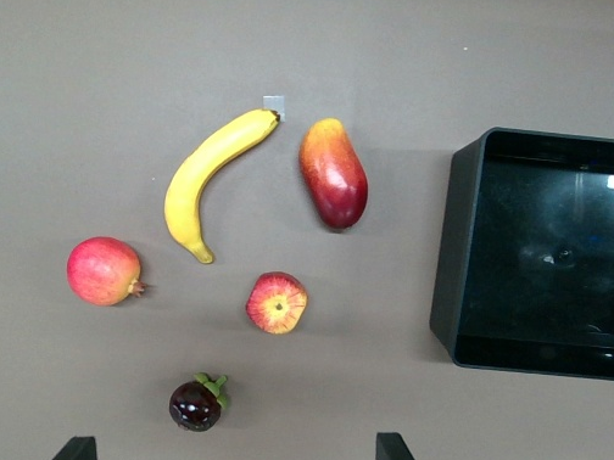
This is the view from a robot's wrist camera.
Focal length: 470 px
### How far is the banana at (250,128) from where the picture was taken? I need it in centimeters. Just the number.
51.3

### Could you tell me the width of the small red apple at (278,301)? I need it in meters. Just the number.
0.060

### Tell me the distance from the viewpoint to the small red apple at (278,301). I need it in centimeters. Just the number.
51.4

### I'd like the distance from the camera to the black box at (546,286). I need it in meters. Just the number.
0.571

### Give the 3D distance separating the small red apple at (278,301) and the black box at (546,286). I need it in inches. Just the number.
13.1

